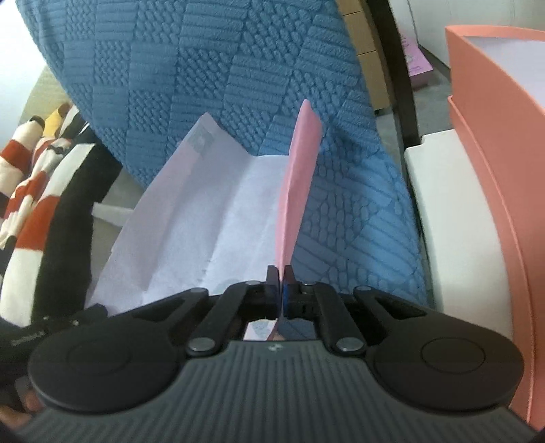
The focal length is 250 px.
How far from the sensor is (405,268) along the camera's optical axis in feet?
0.581

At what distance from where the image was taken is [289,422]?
3.6 cm

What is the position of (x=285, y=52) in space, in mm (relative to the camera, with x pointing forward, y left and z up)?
(200, -7, 153)

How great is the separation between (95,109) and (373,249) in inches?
13.72

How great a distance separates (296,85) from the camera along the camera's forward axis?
225mm

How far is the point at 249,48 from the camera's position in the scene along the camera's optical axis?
0.198 m

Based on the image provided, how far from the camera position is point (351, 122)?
248 millimetres

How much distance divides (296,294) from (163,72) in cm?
25.1

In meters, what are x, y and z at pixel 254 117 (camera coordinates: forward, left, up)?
(0.255, 0.024, 0.106)

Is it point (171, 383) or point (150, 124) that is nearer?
point (171, 383)

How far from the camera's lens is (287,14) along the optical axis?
0.174m

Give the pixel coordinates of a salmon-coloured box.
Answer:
(504, 136)

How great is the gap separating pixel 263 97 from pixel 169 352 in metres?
0.241

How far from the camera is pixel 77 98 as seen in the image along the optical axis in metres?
0.228

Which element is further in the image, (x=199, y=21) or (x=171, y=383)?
(x=199, y=21)

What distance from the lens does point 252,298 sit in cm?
9.5

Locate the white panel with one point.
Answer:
(204,211)

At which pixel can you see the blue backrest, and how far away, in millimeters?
[204, 68], 214 millimeters

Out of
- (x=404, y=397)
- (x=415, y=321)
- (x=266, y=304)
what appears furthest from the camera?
(x=266, y=304)

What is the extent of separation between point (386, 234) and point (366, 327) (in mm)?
144
